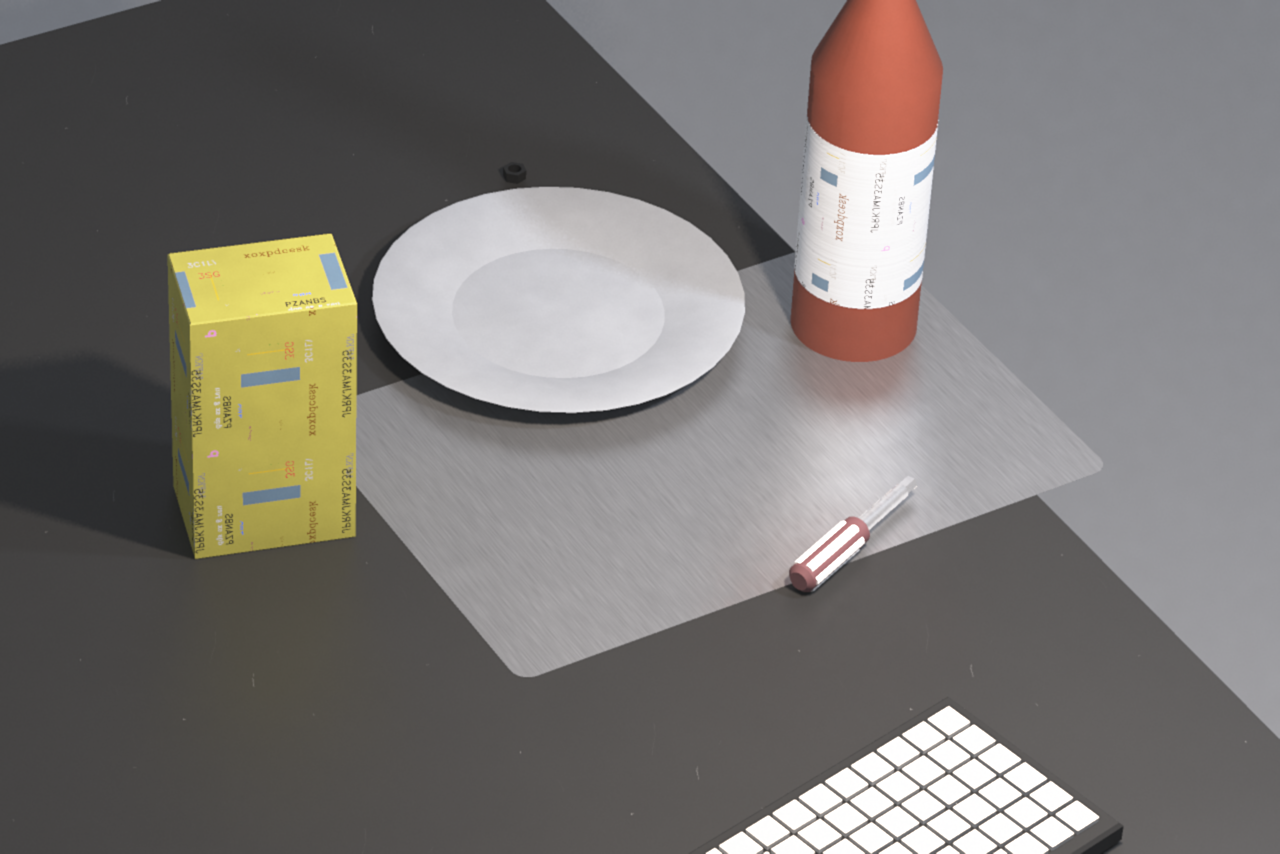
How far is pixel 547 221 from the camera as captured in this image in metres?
2.81

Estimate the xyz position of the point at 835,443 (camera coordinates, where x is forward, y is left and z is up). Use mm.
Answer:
(2671, -113, -10)

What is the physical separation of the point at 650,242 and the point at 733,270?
59 mm

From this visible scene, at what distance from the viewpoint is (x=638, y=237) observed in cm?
280.2

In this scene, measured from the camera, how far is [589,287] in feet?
9.09

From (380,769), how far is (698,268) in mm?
468

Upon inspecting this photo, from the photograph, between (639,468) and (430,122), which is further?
(430,122)

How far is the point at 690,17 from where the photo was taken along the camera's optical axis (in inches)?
163.30

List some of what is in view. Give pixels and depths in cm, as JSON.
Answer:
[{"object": "plate", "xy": [558, 299], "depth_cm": 276.1}, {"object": "nut", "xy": [514, 172], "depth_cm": 286.6}]

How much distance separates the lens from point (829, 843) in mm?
2388

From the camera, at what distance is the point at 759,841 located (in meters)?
2.39

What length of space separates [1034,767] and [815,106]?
16.91 inches

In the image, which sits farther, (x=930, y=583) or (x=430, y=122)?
(x=430, y=122)

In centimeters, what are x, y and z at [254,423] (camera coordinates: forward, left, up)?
(251.8, 21.0, 0.2)

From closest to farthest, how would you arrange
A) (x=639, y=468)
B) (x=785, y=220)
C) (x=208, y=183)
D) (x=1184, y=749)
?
(x=1184, y=749)
(x=639, y=468)
(x=208, y=183)
(x=785, y=220)

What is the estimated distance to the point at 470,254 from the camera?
2786 millimetres

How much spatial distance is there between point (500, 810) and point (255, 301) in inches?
12.05

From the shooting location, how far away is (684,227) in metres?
2.80
